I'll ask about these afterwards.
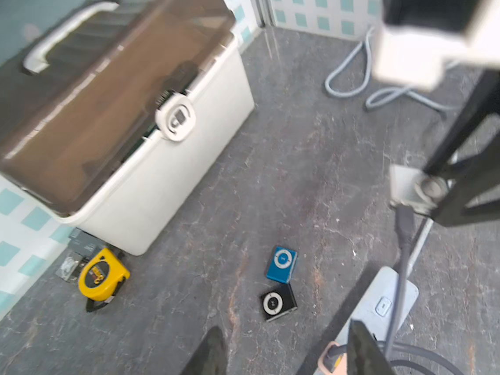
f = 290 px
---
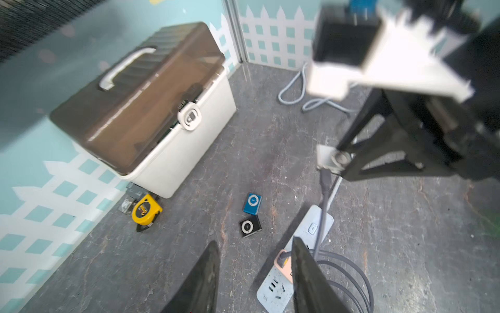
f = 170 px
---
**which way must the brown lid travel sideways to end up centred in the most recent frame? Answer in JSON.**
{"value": "right"}

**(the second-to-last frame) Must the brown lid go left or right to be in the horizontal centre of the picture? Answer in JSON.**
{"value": "right"}

